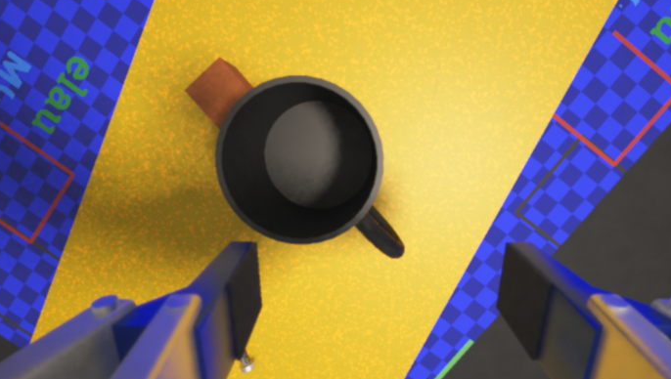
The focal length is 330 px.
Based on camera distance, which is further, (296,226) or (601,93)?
(601,93)

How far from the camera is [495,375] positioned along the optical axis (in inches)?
36.22

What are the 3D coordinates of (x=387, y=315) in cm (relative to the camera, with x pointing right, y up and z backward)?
(3.9, -9.3, -24.2)

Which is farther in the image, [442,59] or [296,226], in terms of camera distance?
[442,59]

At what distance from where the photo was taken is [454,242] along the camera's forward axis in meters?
0.231

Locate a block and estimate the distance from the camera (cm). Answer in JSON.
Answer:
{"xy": [218, 90], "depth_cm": 20.2}

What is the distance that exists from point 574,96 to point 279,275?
0.237 metres

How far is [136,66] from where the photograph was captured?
0.753 ft

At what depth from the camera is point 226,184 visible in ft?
0.523

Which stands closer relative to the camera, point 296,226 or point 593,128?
point 296,226

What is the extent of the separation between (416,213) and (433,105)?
7.4cm

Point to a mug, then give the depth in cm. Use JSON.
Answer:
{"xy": [304, 164], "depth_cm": 22.7}

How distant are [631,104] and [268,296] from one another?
0.282 m

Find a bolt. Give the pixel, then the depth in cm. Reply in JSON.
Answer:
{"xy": [246, 362], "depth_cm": 24.7}

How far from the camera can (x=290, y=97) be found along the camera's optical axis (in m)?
0.188

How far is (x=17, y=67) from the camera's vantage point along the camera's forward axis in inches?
9.27

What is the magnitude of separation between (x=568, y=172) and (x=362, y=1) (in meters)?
0.179

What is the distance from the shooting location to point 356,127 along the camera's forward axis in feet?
0.724

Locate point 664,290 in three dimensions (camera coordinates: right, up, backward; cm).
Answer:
(89.2, -27.5, -85.1)

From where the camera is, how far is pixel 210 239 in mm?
243
